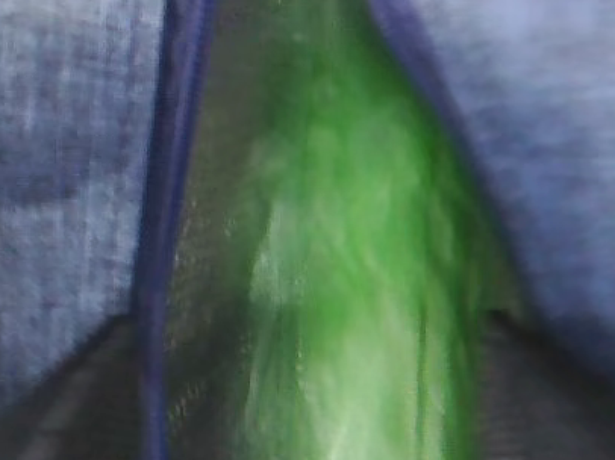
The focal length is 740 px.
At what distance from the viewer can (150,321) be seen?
0.106 meters

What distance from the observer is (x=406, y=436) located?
0.327ft

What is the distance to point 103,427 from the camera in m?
0.088

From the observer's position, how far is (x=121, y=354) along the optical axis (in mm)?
100

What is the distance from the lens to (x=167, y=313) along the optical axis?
0.350 feet

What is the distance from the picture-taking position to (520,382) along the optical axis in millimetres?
88

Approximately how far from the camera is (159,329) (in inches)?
4.18

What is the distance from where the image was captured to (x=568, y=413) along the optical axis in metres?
0.080
